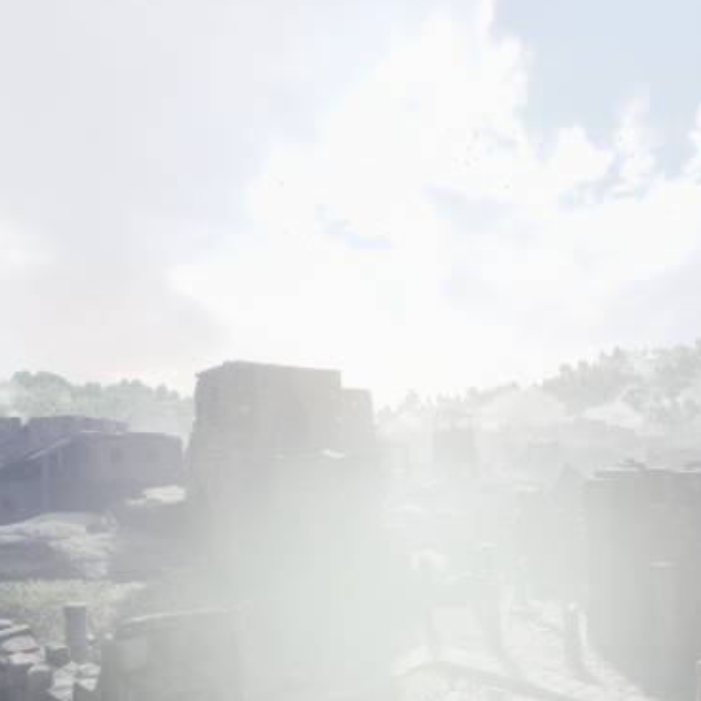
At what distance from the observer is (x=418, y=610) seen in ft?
88.2

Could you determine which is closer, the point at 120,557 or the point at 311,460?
the point at 311,460

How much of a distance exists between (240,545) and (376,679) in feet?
35.9

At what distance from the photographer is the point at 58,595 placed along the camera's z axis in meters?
24.5

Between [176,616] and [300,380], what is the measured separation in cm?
2545

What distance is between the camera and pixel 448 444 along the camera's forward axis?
6701 centimetres

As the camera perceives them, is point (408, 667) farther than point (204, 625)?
Yes

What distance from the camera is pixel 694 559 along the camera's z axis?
19244 millimetres

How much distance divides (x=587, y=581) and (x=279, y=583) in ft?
45.0

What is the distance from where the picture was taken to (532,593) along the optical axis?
30.2 metres

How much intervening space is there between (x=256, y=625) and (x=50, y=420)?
57.7 metres

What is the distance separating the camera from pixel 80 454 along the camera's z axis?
4149cm

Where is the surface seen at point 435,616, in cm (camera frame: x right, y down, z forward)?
(375, 1191, 2532)

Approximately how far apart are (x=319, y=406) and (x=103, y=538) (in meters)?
12.6

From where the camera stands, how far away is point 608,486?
2158 centimetres

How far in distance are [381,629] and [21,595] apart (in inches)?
528

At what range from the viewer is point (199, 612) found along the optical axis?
621 centimetres

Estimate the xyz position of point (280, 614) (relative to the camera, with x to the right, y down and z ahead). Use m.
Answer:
(-2.71, 10.46, 22.99)

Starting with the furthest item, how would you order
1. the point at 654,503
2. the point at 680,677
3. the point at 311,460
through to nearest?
the point at 311,460
the point at 654,503
the point at 680,677

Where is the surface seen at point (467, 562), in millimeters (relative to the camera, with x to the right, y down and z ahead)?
(7944, 14557, 38938)

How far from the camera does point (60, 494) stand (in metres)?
42.4

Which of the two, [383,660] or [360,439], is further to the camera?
[360,439]

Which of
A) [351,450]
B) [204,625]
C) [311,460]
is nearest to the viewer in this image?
[204,625]
